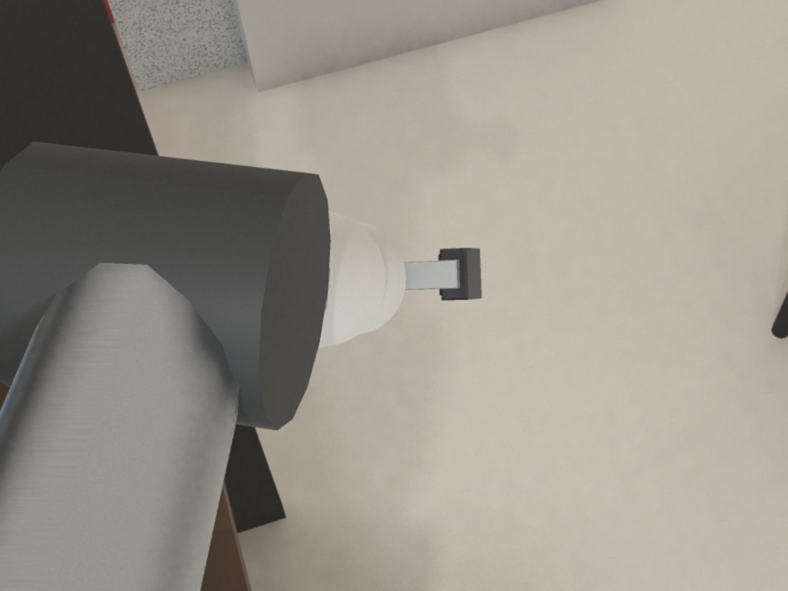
Operator: Which is closer: the spot at [96, 497], the spot at [344, 152]? Answer in JSON.
Robot: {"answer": "spot at [96, 497]"}
Operator: From where this photo was taken, how far away is the spot at [136, 438] (m)? Answer in JSON.
Robot: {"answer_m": 0.29}
Operator: I'd like the distance from the camera to the spot at [764, 86]. (Unit: m) Answer in JSON.
Robot: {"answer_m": 2.02}
